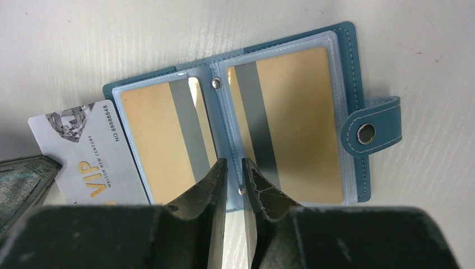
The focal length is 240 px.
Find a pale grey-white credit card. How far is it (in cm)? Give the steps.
Pixel: (78, 133)
Edges: (59, 171), (128, 146)
Span in pixels = sqrt((128 - 59)**2 + (171 - 146)**2) = 73 px
Physical span ~ 5.0 cm
Distance from the camera = focal length * physical span / span in pixels = 240 * 5.0 / 73 = 16.4 cm
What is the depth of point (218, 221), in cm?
9.1
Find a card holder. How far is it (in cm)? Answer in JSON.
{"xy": [360, 116], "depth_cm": 11.4}
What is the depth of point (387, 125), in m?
0.118
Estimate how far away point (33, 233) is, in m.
0.032
